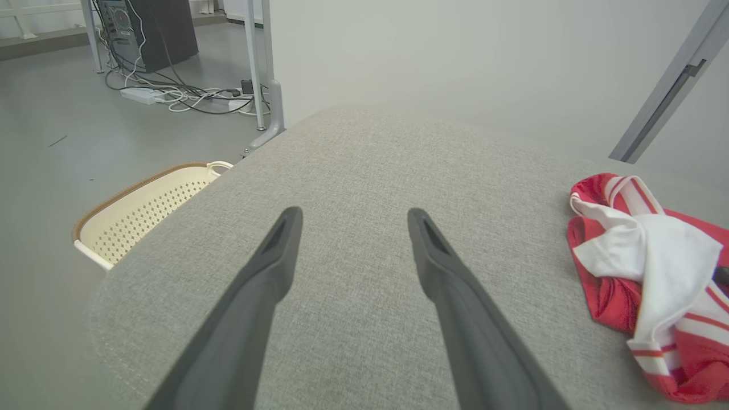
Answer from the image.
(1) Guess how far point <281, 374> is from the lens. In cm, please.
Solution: 16.1 centimetres.
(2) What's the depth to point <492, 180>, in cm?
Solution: 31.2 centimetres, roughly.
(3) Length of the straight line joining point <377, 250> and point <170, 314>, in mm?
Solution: approx 150 millimetres
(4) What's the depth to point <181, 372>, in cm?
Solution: Depth: 5.4 centimetres.
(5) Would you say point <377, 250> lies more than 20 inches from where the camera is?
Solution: No
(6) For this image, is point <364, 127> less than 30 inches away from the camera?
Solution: Yes
